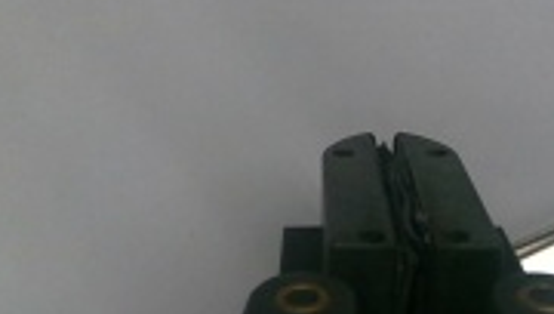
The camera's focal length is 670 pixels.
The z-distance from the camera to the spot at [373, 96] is 0.128 meters.
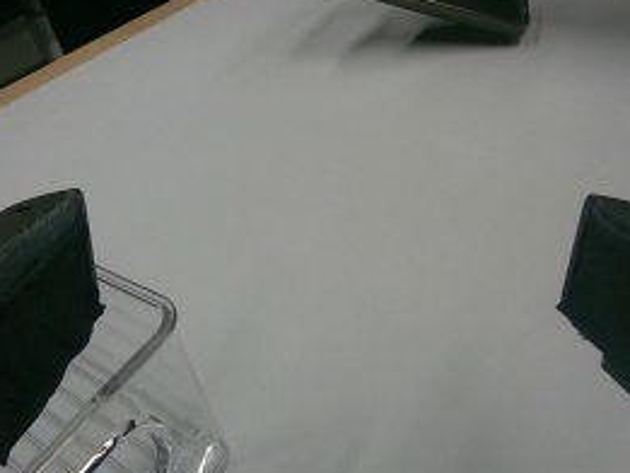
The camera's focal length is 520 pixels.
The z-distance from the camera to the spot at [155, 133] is 0.365 meters.
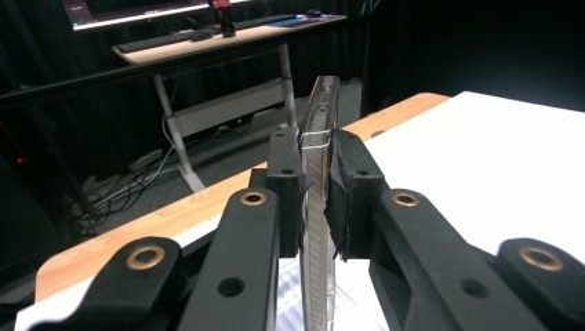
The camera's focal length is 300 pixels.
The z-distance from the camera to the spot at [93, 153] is 1.715 meters.
